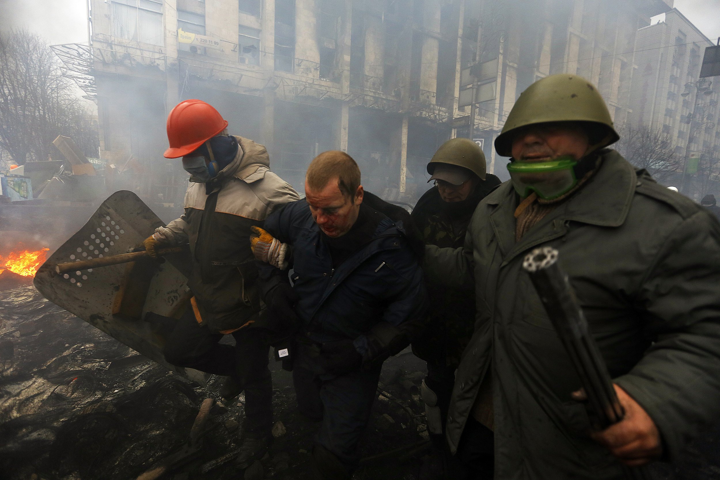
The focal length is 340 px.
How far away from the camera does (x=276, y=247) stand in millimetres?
2295

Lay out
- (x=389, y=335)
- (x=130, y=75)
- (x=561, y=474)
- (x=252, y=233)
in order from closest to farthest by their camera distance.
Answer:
(x=561, y=474), (x=389, y=335), (x=252, y=233), (x=130, y=75)

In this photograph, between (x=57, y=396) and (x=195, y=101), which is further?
(x=57, y=396)

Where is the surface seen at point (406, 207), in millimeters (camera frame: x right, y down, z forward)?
(1885, -1333, 13664)

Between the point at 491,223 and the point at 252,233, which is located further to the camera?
the point at 252,233

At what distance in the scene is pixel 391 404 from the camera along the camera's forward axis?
3438 millimetres

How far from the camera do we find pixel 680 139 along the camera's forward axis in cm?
4672

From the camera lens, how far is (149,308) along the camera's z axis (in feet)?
10.6

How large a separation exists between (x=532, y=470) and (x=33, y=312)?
724 centimetres

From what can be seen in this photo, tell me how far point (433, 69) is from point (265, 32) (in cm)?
1353

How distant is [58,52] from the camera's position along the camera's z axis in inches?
696

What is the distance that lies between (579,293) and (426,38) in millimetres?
30832

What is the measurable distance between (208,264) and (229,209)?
462 mm

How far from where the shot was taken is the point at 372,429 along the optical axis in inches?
121

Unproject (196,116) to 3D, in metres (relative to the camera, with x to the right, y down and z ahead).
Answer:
(-1.25, -0.94, 2.55)

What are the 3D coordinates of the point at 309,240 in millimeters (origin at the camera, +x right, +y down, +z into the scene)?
(-318, 5, 2111)

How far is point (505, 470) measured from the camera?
4.70 ft

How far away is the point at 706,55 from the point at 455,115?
1708 cm

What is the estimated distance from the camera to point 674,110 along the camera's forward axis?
43.5 metres

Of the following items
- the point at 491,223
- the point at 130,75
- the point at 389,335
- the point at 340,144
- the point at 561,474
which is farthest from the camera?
the point at 340,144

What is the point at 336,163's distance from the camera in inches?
72.9

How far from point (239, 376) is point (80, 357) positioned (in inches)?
107

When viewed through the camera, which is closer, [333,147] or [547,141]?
[547,141]
